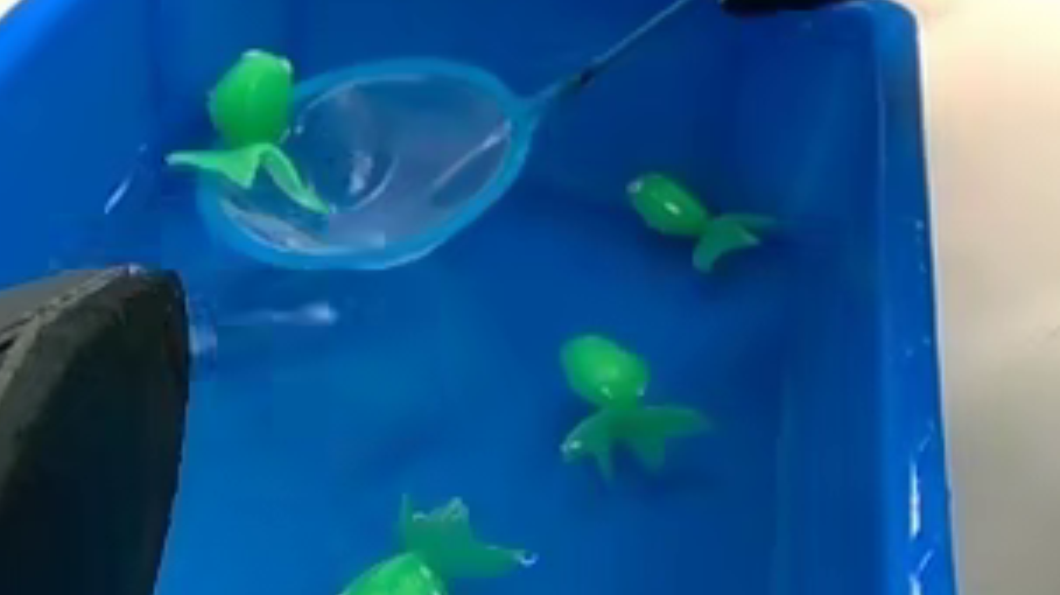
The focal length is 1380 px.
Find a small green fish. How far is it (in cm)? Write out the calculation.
Pixel: (666, 204)
Edge pixels: (632, 202), (742, 248)
Apparent size = √((742 - 632)² + (248 - 202)²) = 119 px
True size ≈ 3.0 cm
Distance from the camera = focal length × true size / apparent size = 1380 × 3.0 / 119 = 34.8 cm
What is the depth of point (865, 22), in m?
0.288
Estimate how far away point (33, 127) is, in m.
0.277
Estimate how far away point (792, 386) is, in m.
0.311
